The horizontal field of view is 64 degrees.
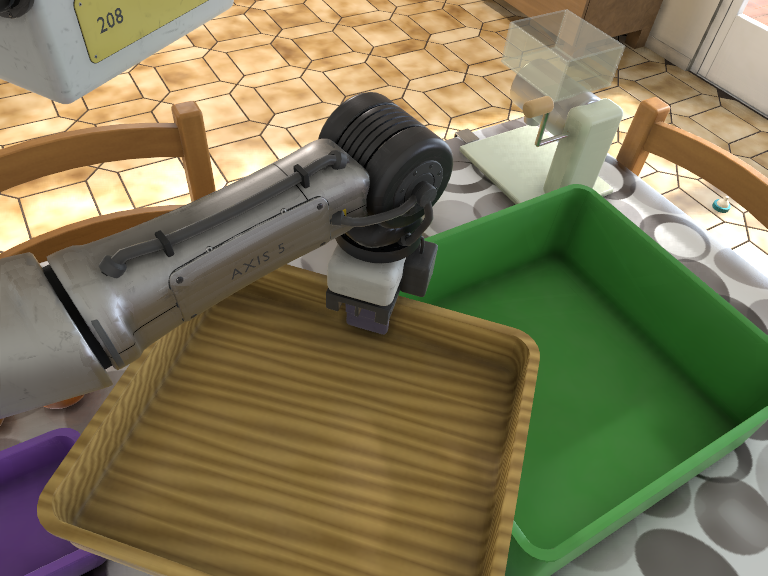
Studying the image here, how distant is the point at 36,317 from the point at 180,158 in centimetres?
204.0

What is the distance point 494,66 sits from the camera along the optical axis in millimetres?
2802

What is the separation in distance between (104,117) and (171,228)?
2289 millimetres

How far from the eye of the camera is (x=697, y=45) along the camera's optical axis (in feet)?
9.215

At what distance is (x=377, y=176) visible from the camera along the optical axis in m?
0.391

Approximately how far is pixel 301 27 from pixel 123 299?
9.494 feet

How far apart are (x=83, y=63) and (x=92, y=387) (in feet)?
1.495

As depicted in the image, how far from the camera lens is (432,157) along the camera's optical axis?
40.3 centimetres

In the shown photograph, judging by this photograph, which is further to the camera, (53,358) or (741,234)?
(741,234)

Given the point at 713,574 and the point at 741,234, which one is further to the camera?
the point at 741,234

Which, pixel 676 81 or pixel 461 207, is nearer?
pixel 461 207

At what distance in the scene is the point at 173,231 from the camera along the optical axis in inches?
13.56

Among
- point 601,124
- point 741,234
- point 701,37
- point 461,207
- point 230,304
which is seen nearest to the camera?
point 230,304

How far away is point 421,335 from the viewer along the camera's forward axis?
563 millimetres

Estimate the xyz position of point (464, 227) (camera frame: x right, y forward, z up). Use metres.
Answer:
(0.098, 0.745, 0.074)

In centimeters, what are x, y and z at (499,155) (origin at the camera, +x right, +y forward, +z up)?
(19.7, 104.7, 22.7)

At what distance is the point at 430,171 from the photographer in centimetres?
40.8

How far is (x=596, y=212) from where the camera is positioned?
81.0cm

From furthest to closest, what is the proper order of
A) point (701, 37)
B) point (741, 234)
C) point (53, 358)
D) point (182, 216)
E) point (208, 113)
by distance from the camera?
point (701, 37) > point (208, 113) > point (741, 234) > point (182, 216) > point (53, 358)

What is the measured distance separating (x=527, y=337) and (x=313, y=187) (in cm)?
24.7

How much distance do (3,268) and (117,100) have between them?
2380mm

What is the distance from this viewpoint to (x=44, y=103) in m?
2.370

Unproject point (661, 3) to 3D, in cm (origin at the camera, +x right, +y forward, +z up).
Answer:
(130.3, 287.7, 133.6)
